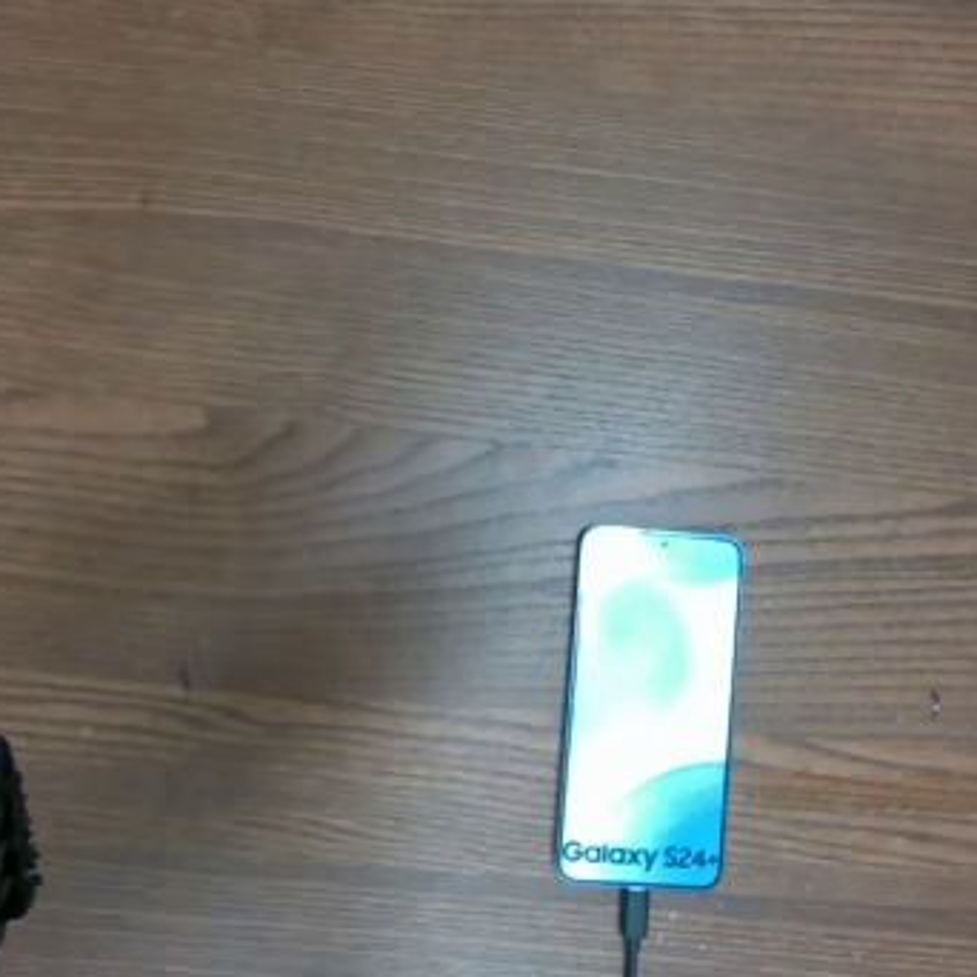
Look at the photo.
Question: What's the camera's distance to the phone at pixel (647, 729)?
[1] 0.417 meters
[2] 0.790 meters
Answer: [1] 0.417 meters

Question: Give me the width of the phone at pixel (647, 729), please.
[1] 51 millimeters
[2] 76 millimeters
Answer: [2] 76 millimeters

